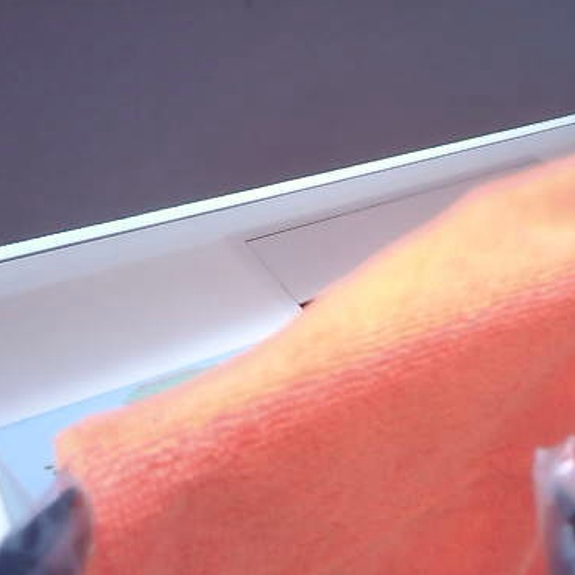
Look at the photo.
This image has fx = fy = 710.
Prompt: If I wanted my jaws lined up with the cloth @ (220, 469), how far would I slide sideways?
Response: left by 2.6 centimeters

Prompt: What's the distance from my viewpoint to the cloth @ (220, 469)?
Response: ~15.4 centimeters

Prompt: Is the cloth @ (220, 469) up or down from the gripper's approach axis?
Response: down

